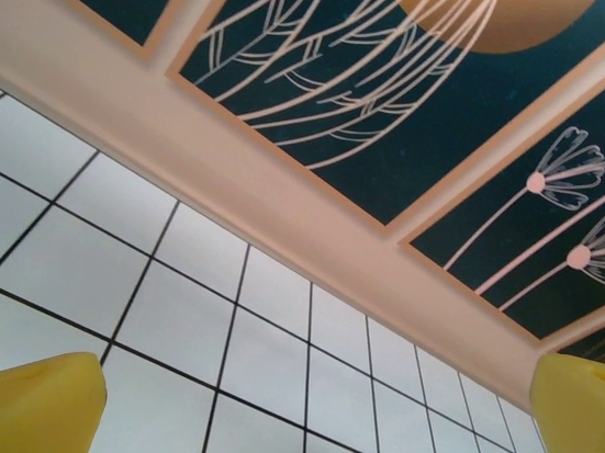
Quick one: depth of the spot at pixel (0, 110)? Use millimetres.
420
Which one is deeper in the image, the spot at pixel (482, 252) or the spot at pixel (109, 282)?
spot at pixel (482, 252)
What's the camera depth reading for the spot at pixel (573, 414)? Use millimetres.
81
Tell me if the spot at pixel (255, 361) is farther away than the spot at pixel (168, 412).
Yes.
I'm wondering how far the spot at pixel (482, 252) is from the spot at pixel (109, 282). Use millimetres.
458
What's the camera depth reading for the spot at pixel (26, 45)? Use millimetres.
446
